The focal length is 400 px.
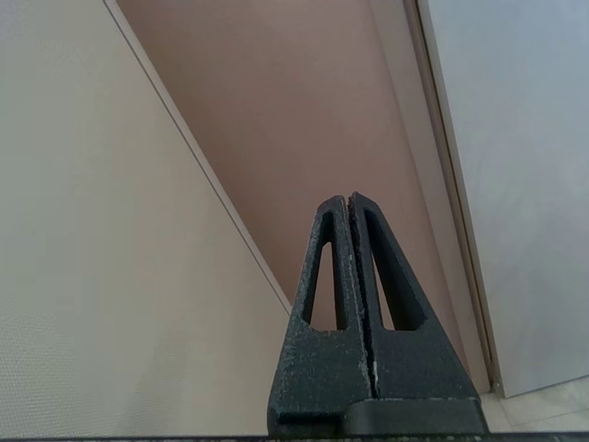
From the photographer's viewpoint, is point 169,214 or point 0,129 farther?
point 169,214

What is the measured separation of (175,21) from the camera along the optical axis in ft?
1.613

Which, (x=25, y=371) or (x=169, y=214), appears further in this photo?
(x=169, y=214)

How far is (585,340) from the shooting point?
2.142 ft

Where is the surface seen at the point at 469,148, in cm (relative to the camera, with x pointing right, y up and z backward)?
(22.5, 9.3, -50.2)

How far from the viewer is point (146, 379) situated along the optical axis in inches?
10.55

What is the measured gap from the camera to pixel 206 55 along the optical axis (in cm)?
50.9

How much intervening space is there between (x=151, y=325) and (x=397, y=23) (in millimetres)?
418

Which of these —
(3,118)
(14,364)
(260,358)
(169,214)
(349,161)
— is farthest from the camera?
(349,161)

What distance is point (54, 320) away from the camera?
21.9 centimetres

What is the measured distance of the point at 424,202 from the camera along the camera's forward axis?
22.81 inches

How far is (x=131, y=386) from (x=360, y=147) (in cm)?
41.3

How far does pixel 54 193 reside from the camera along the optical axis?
24.9cm

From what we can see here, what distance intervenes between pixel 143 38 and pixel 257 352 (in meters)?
0.407

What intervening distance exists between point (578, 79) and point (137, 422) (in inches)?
22.07

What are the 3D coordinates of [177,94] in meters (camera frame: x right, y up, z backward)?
(-0.155, 0.168, -0.536)

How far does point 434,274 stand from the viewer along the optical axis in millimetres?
647

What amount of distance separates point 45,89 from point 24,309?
5.96 inches

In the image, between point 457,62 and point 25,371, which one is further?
point 457,62

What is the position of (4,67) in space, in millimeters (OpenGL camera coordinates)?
(-175, 93, -245)

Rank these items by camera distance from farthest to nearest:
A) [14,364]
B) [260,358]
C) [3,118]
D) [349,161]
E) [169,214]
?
[349,161], [260,358], [169,214], [3,118], [14,364]

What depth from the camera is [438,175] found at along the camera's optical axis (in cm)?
54.4

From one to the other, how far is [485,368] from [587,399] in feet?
0.562
